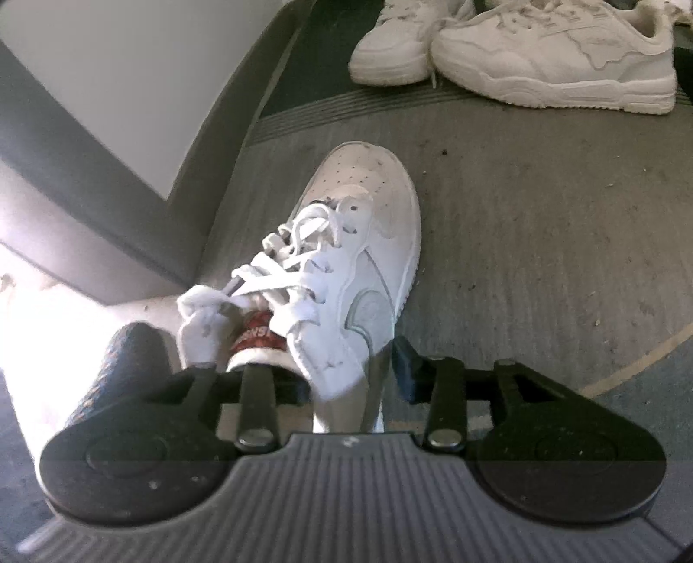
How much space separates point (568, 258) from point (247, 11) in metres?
0.615

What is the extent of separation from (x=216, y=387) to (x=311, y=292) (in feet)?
0.140

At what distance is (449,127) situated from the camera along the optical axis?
25.7 cm

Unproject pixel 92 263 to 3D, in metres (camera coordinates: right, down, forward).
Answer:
(-0.268, -0.010, 0.251)

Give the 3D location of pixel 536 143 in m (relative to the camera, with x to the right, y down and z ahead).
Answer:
(0.150, -0.106, 0.218)

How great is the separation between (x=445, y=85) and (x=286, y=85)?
0.238 metres

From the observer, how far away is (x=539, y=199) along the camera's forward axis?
7.85 inches

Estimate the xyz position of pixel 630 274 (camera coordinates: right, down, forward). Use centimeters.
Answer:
(18.1, 0.1, 15.3)

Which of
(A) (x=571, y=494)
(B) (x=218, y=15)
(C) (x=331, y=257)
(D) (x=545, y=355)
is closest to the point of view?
(A) (x=571, y=494)

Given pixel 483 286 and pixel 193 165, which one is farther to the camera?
pixel 193 165

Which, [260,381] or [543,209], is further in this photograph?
[543,209]

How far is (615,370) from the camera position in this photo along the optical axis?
137 mm

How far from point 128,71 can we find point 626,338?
1.536 feet

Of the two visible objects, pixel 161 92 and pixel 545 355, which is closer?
pixel 545 355

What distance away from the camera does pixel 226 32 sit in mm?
363

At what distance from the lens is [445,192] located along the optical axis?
9.07 inches

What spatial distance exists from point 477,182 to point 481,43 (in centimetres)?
14.7

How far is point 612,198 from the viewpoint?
176 millimetres

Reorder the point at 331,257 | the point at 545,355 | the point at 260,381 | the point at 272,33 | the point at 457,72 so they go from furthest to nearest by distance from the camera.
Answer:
the point at 272,33
the point at 457,72
the point at 545,355
the point at 331,257
the point at 260,381

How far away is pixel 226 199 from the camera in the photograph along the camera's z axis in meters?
0.329

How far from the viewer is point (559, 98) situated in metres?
0.221

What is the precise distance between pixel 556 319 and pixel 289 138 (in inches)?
12.39

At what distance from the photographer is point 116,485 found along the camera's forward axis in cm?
3.5
